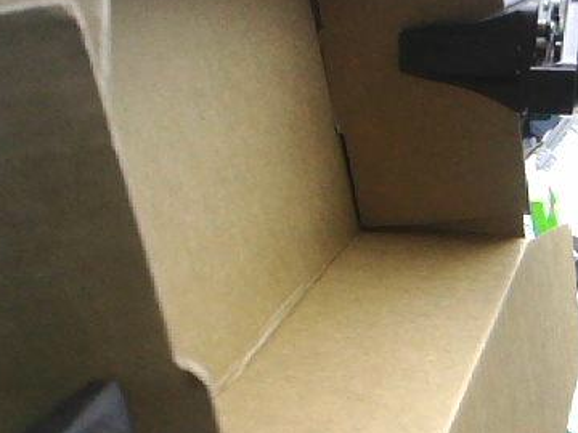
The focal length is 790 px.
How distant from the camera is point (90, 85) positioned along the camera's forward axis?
0.102 meters

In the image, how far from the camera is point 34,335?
119mm

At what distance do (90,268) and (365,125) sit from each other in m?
0.302

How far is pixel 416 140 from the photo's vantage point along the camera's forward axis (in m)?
0.394

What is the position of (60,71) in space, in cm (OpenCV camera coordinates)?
(-2.8, -1.8, 10.2)

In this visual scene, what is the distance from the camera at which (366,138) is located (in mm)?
405

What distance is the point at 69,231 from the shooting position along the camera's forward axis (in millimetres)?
111

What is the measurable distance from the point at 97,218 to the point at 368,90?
0.298 m

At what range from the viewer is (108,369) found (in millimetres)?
118

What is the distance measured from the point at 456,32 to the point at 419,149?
6.5 cm

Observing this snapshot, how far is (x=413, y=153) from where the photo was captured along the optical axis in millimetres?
398

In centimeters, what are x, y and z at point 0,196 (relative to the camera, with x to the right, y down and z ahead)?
(-3.9, -0.3, 11.1)

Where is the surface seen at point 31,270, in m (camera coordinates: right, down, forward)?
(-0.036, 0.008, 0.115)

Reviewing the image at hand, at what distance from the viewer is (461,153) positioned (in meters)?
0.386

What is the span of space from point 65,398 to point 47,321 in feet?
0.042

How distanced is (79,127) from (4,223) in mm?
19

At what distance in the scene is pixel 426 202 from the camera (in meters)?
0.408

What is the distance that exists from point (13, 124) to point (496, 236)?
0.321 metres
